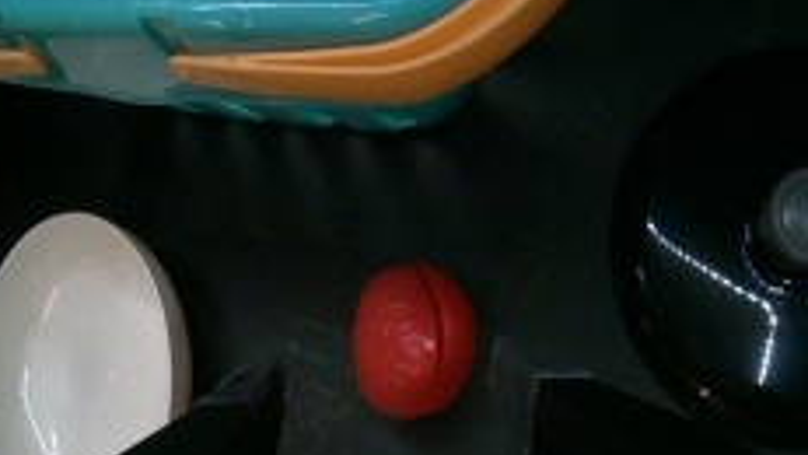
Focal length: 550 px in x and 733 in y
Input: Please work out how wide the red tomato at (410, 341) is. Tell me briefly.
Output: Approximately 44 mm.
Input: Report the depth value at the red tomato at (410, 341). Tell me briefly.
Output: 192 mm or so.
